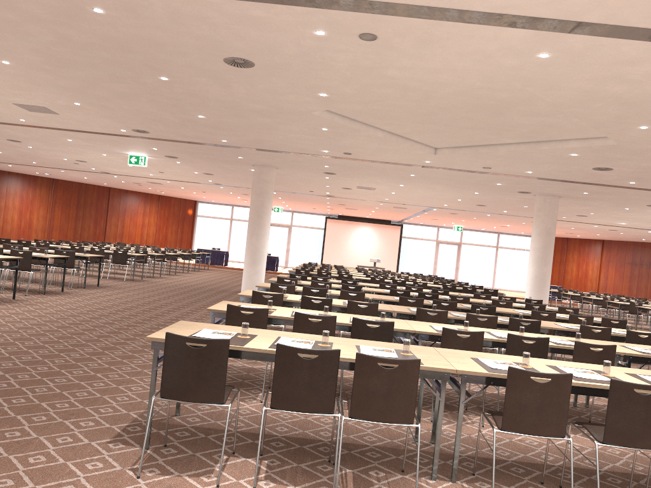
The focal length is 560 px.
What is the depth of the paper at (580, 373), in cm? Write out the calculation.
Edge pixels: (557, 366), (609, 380)
True size ~ 42.7 cm
Apparent size = sqrt((609 - 557)**2 + (380 - 366)**2) = 54 px
Depth = focal length * true size / apparent size = 560 * 42.7 / 54 = 442.8 cm
